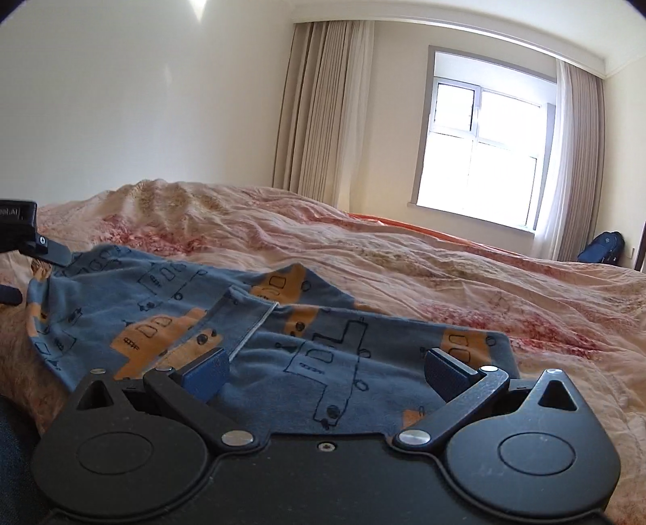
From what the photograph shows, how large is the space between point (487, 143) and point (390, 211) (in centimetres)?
152.6

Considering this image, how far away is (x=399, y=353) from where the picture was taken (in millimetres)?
195

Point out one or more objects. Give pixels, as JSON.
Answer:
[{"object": "dark bag", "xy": [601, 246]}]

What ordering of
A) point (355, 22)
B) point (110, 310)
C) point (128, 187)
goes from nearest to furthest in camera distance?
point (110, 310) < point (128, 187) < point (355, 22)

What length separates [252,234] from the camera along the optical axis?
464 millimetres

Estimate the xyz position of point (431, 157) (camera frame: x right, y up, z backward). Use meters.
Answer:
(1.129, 1.312, -2.954)

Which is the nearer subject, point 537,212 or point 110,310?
point 110,310

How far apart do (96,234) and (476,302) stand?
53.9 centimetres

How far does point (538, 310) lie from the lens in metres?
0.323

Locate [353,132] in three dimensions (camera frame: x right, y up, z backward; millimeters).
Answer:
(239, 1317, -2505)

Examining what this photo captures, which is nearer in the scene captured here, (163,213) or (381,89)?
(163,213)

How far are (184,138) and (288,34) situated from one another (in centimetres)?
173.1

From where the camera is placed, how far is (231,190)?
0.702m

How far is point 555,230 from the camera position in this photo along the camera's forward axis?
2.119 meters

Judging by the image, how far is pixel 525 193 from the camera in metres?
2.835

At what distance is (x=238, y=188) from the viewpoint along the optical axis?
0.724 m

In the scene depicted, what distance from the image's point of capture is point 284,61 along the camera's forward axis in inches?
93.50

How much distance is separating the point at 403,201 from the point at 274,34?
6.597ft
